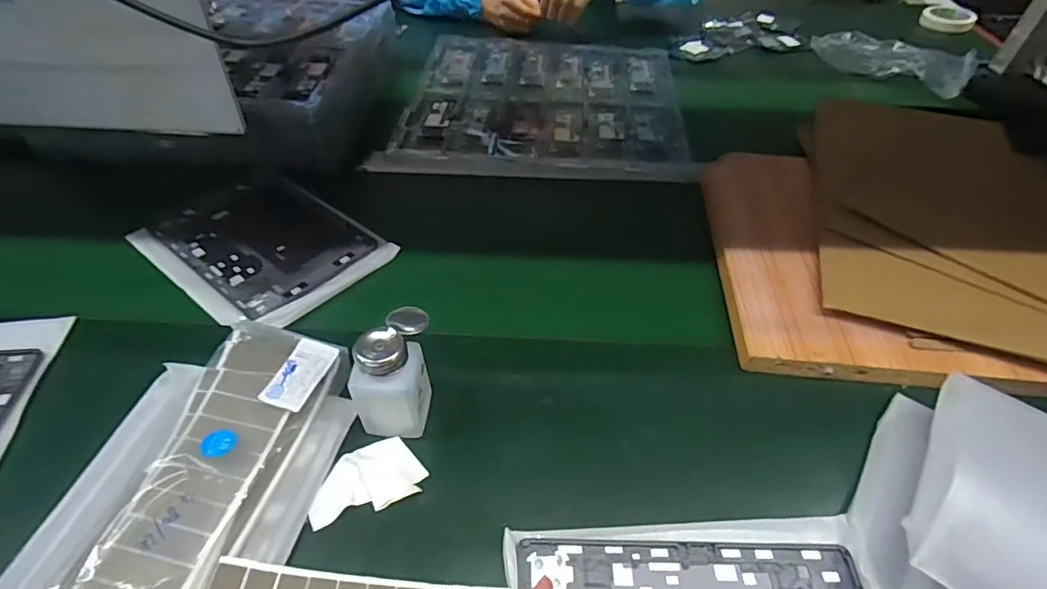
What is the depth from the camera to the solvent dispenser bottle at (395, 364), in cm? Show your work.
Edges: (405, 306), (405, 438)
True size across the view ≈ 11.4 cm
Size in the image = 438 - 306 = 132 px
Focal length ≈ 530 px
Distance from the camera = focal length · true size / size in the image = 530 · 11.4 / 132 = 45.8 cm
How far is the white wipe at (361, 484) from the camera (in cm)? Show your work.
Edges: (308, 516), (427, 470)
True size across the view ≈ 10.8 cm
Size in the image = √((427 - 308)² + (516 - 470)²) = 128 px
Distance from the camera = focal length · true size / size in the image = 530 · 10.8 / 128 = 44.7 cm
